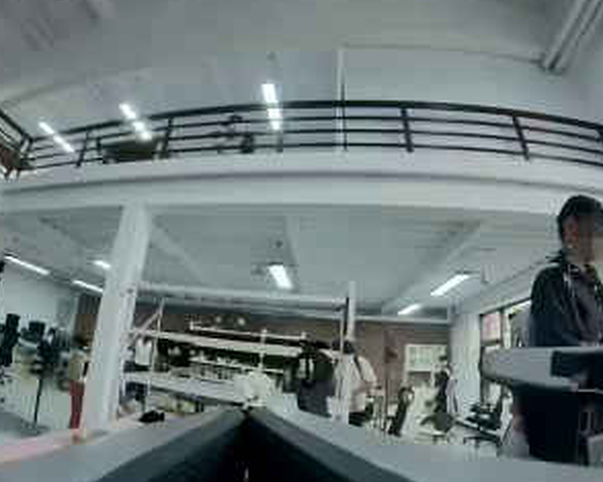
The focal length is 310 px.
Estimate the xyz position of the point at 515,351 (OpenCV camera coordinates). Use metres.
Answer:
(0.178, 0.088, 0.228)

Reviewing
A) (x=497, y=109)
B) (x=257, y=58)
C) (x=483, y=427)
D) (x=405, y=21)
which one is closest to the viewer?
(x=497, y=109)

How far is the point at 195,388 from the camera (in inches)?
93.11

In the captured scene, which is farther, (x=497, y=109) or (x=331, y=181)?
(x=497, y=109)

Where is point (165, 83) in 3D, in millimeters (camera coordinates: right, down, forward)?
(-2848, -3485, 5891)

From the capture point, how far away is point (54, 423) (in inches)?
113.02

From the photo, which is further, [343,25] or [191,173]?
[343,25]

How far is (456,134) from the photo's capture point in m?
3.158

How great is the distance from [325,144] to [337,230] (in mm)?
1129

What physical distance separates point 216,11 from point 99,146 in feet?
9.364

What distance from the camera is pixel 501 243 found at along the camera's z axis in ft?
12.982

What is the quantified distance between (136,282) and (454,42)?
496.3 centimetres

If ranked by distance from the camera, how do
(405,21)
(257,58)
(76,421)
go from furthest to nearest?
1. (257,58)
2. (405,21)
3. (76,421)

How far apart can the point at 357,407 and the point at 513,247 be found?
9.922 ft

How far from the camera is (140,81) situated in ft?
18.970

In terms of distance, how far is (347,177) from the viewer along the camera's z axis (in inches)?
109.76

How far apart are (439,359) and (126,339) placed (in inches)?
229.26

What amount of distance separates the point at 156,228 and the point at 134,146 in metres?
1.176

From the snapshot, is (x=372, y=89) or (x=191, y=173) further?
(x=372, y=89)

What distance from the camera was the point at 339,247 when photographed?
428.5 cm

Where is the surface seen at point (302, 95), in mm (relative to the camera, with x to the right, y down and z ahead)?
(84, -3115, 6350)

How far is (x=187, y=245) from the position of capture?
15.241 ft

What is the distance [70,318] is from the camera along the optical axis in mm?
5429
